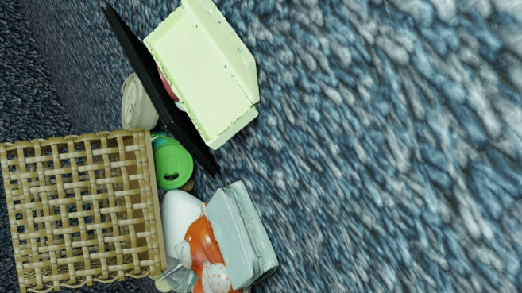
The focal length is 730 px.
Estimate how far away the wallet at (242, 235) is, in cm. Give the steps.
Opposite edges: (221, 188), (258, 281)
Actual size ≈ 13.3 cm
Size in the image = √((258 - 221)² + (281 - 188)²) = 100 px
Distance from the camera = focal length × actual size / size in the image = 730 × 13.3 / 100 = 97.1 cm
